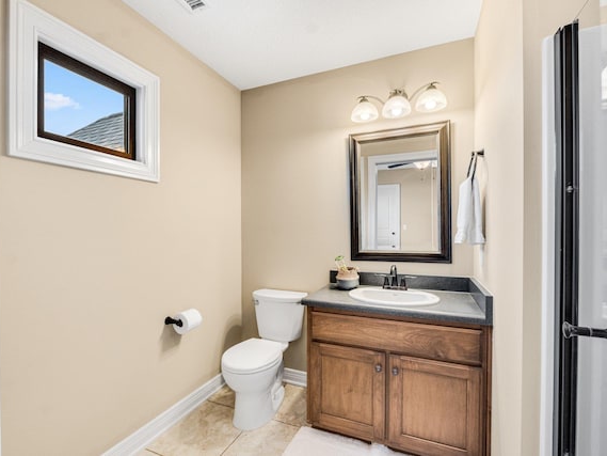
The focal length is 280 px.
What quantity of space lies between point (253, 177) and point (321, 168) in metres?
0.64

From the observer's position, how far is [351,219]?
2.17 m

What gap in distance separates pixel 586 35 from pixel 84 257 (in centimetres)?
206

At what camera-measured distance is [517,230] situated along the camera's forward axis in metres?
1.00

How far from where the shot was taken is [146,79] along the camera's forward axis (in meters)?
1.73

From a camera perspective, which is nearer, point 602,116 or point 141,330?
point 602,116

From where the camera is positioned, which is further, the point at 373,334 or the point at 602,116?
the point at 373,334

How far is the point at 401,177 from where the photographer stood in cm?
207

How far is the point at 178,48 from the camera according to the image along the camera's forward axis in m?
1.96

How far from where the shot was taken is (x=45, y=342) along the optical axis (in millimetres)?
1296

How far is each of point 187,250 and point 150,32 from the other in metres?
1.39

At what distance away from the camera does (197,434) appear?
1.80 meters

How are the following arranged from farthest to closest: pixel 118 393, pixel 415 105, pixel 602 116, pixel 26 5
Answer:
pixel 415 105 → pixel 118 393 → pixel 26 5 → pixel 602 116

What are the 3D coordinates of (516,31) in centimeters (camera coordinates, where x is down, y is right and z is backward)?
(-70, 76, -100)

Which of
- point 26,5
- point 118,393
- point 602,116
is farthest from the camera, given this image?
point 118,393

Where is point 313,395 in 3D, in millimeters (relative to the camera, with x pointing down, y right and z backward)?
(1055, 63, -1791)

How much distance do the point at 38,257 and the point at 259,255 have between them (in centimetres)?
146

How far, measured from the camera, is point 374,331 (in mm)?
1625

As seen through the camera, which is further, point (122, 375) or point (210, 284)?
point (210, 284)

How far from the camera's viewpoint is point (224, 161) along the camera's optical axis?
2.39m

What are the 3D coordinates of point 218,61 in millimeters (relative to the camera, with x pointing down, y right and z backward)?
(-1245, -635, -2139)

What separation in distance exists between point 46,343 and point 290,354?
5.24 ft

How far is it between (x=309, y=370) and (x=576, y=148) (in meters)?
1.68
